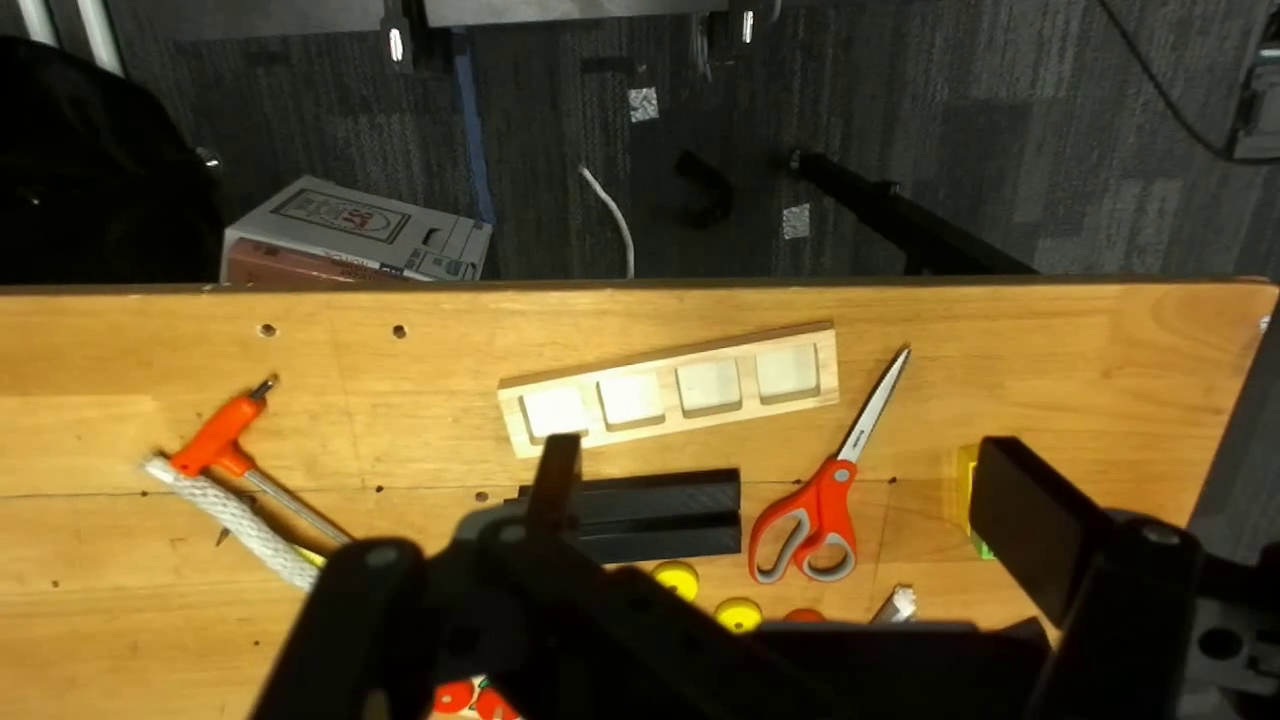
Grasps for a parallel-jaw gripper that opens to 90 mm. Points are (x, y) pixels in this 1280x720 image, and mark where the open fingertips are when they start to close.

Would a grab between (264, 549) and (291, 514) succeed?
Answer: Yes

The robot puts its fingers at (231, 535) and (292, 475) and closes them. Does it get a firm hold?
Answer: Yes

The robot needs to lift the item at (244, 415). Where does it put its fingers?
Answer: [[211, 524], [286, 459]]

